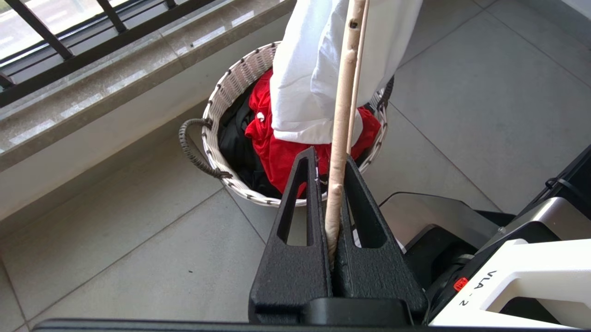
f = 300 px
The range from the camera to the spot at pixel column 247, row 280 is 84.5 cm.
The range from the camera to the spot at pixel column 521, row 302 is 33.8 cm.
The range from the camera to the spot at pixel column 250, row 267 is 85.5 cm.
